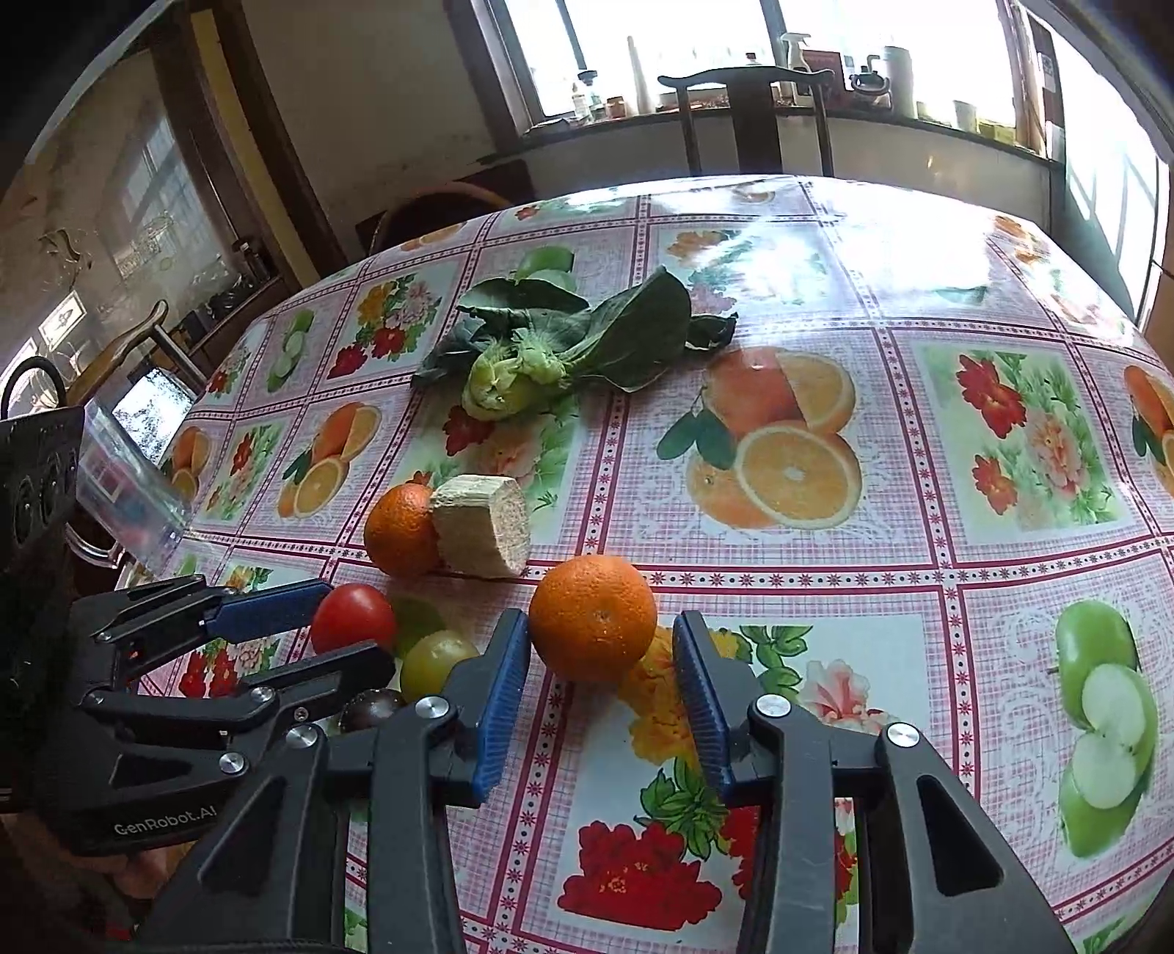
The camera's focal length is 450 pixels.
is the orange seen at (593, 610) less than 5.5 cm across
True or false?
true

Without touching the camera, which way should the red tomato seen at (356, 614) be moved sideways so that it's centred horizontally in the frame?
right

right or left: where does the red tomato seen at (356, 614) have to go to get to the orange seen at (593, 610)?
right

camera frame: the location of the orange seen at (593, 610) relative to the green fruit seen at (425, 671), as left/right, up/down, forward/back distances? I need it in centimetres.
right: 4.9, up: 2.2, back: 0.9

